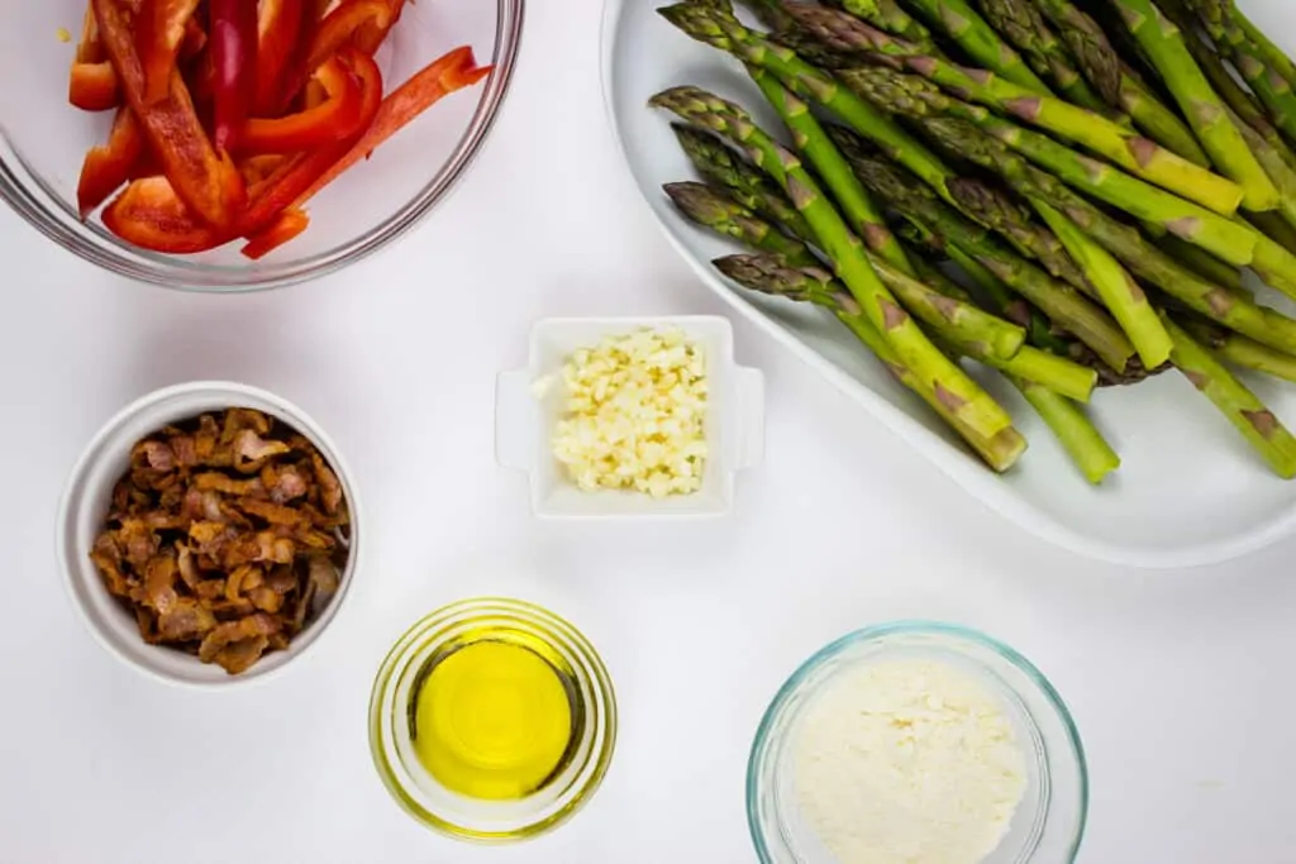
Operator: Can the hand, opened 4cm, get around the white ceramic bowl at <96, 505>? (yes/no)
Robot: no
Operator: What is the real-world size of the asparagus spear at <1059, 161> at its longest?
Robot: 13cm
Operator: How wide should I open the fingers to get around the small square white dish?
Robot: 8cm
